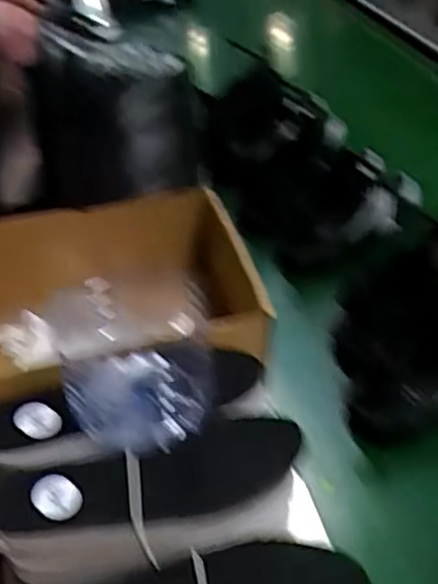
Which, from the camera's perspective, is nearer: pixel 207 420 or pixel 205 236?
pixel 207 420

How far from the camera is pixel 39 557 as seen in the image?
1.376ft

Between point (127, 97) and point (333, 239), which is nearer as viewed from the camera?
point (127, 97)

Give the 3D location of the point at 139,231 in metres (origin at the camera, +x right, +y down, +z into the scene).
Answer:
(-0.082, -0.063, 0.664)

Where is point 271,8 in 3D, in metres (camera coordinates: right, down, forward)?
(0.121, -0.654, 1.511)

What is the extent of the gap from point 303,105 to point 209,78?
0.153 m

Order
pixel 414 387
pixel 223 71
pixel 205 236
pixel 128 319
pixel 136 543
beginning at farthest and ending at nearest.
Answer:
pixel 223 71, pixel 128 319, pixel 205 236, pixel 414 387, pixel 136 543

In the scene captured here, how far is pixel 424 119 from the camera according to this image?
4.020ft

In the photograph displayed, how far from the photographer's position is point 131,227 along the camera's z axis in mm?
666

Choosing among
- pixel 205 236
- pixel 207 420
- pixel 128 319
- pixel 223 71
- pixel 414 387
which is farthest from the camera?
pixel 223 71

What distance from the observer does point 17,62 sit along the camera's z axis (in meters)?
1.103

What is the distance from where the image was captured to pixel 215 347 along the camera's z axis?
1.714ft

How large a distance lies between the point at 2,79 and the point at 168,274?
0.614 metres

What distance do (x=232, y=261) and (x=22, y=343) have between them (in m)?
0.225

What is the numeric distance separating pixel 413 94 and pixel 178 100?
2.450ft

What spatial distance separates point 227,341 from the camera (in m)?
0.522

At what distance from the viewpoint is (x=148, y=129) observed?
0.696 metres

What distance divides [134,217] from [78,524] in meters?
0.338

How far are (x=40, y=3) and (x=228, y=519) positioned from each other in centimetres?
92.0

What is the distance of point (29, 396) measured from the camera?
474 mm

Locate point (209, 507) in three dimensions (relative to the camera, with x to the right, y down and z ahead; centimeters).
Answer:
(-0.6, 14.0, 41.4)

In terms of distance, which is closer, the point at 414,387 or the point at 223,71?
the point at 414,387

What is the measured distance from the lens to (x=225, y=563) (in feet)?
1.374
